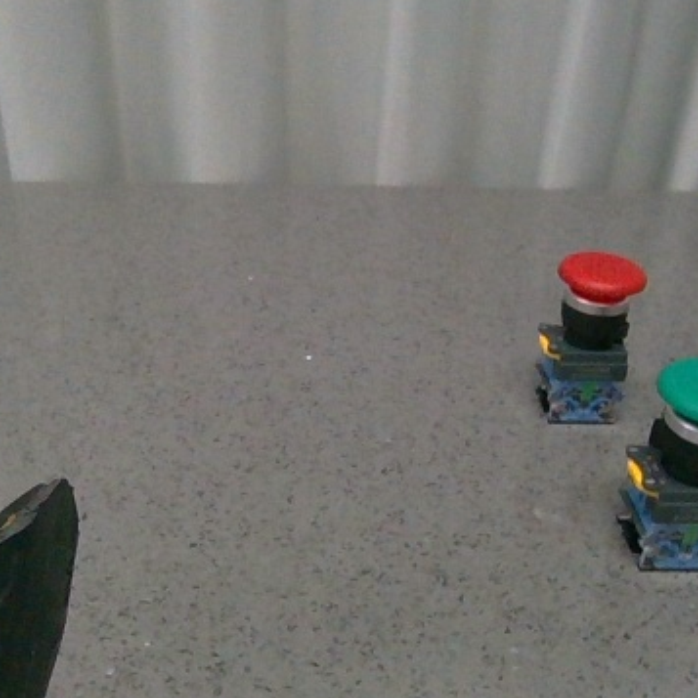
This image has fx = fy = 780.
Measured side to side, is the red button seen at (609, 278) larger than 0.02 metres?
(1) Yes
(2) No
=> (1) Yes
